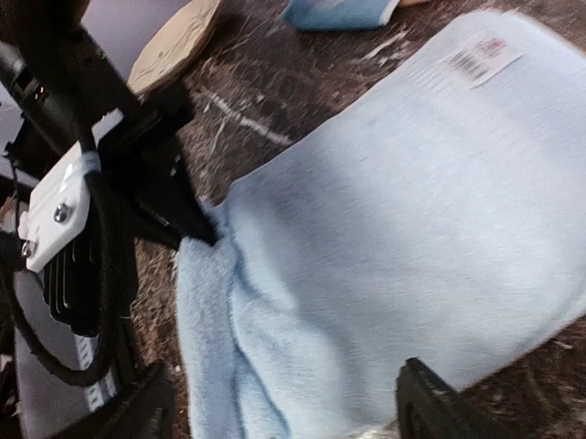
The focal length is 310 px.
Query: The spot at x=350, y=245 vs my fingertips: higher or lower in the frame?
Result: Higher
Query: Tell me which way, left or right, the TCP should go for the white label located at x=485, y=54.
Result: Right
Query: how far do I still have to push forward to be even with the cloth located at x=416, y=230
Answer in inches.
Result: About 2.7 in
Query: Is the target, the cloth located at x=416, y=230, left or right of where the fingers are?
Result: Right
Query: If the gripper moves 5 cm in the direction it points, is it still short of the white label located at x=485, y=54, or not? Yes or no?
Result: Yes
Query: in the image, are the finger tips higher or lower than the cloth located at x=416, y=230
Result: Lower
